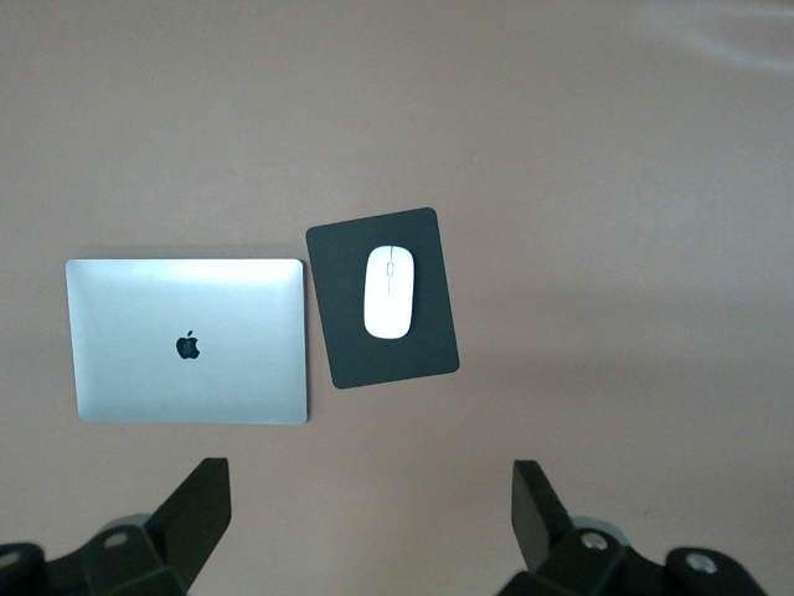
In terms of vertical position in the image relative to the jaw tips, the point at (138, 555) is further down.
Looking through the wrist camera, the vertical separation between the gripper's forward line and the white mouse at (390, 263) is 0.073 m up.
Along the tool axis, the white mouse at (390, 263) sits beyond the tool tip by 0.426 m.
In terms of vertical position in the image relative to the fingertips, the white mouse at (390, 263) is further up.
